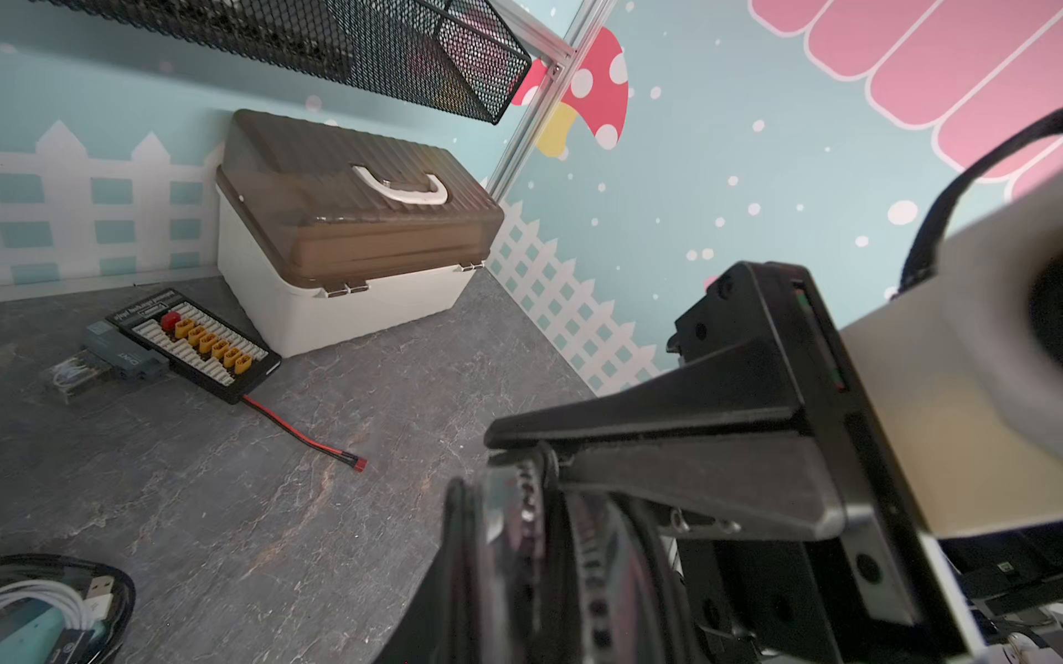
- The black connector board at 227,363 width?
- I'd estimate 7 cm.
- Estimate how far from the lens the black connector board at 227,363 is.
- Maybe 41 cm.
